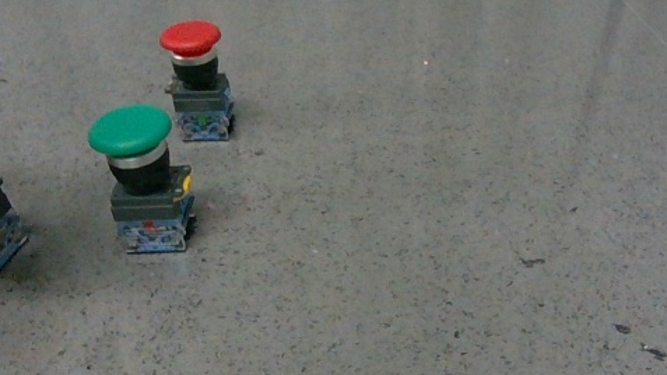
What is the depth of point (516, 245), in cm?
30.6
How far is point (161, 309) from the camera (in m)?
0.269
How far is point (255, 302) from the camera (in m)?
0.273
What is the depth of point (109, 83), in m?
0.450
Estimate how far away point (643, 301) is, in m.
0.275
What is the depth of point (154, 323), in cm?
26.3
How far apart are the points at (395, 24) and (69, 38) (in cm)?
31.4
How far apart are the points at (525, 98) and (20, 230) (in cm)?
35.5
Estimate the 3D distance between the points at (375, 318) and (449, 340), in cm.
3.7
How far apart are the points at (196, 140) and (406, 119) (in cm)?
15.2
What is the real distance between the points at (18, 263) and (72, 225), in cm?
3.3
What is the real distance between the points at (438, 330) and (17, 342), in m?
0.197
